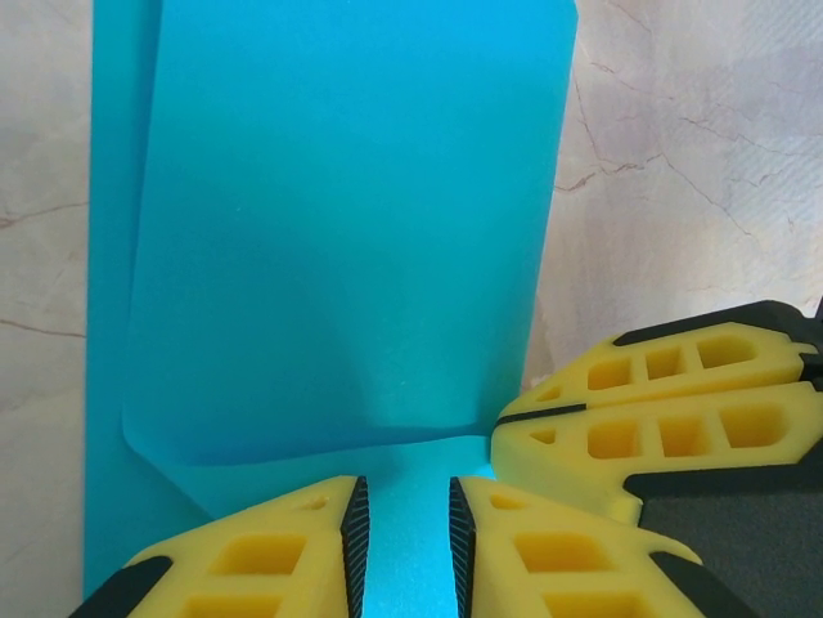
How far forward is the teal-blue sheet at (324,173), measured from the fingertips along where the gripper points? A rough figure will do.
2 centimetres.
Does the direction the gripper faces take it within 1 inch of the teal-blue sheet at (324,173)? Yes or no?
No.
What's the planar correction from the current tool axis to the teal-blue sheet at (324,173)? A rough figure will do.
Left by 1 centimetre / up by 5 centimetres.
